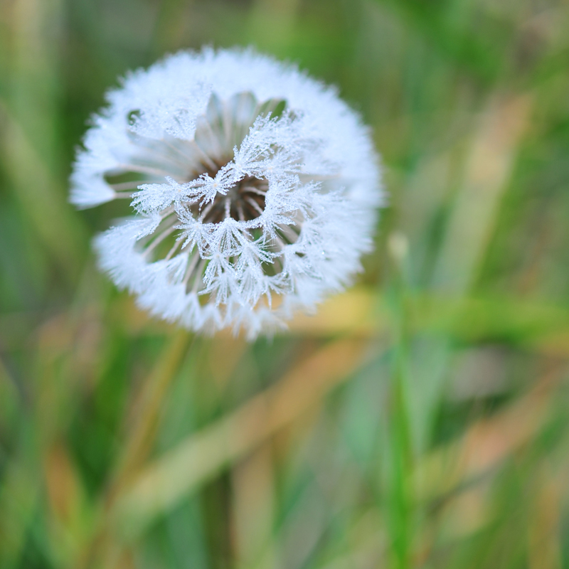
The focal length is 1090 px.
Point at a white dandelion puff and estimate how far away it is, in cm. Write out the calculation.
Position in the image: (230, 189)
Opposite edges: (85, 136), (371, 242)
Size in the image = √((371 − 85)² + (242 − 136)²) = 305 px
Physical size ≈ 3.6 cm
Depth = focal length × physical size / size in the image = 1090 × 3.6 / 305 = 12.9 cm
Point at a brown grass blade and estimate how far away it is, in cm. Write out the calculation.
Position in the image: (232, 435)
Opposite edges: (115, 523), (365, 343)
Size in the image = √((365 − 115)² + (523 − 343)²) = 308 px
Physical size ≈ 5.4 cm
Depth = focal length × physical size / size in the image = 1090 × 5.4 / 308 = 19.1 cm
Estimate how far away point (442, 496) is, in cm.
19.0
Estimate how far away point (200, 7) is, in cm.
24.4
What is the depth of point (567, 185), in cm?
21.9
